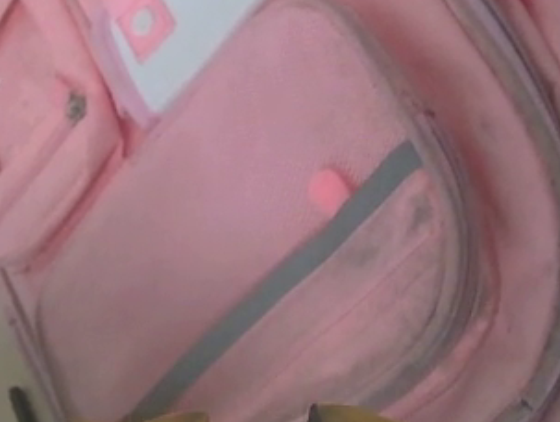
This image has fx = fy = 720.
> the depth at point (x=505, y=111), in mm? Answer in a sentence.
The distance between the lens and point (x=505, y=111) is 204 millimetres.
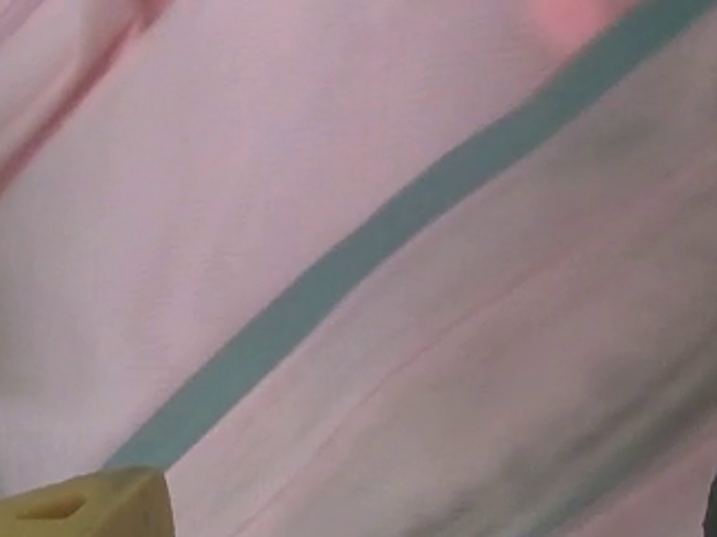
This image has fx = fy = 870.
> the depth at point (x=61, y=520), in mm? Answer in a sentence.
The distance between the lens and point (x=61, y=520) is 83 millimetres.
